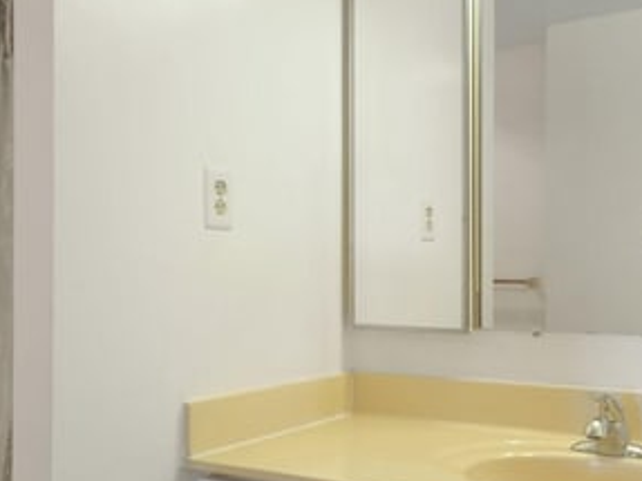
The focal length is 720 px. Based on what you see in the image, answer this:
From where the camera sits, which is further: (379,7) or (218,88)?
(379,7)

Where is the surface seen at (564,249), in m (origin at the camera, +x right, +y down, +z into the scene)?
(0.54, 0.02, 1.55)

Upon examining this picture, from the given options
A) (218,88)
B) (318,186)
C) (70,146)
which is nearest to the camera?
(70,146)

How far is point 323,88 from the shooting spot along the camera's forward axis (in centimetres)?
175

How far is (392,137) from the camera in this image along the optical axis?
176cm

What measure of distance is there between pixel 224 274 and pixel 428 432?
0.56m

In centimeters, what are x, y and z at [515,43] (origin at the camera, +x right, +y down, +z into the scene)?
(44, -44, 162)

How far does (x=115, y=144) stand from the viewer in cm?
127

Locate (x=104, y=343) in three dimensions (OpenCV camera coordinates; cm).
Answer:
(-36, 18, 124)

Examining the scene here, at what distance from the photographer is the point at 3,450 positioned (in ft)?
4.74

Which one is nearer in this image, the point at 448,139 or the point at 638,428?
the point at 638,428

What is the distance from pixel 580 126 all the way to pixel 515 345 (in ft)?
1.65

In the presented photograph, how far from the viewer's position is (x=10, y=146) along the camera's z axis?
1.53m

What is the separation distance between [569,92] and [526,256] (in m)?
0.37

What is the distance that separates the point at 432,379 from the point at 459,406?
9 centimetres

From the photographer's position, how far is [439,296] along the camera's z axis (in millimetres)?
1687

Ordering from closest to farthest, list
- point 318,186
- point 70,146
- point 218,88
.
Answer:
1. point 70,146
2. point 218,88
3. point 318,186

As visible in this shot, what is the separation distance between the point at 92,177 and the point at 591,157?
3.29ft

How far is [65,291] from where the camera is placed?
1.19m

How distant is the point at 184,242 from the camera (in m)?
1.38

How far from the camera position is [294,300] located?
165 cm

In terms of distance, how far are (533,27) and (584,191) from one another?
388 millimetres

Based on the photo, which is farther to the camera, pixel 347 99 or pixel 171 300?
pixel 347 99
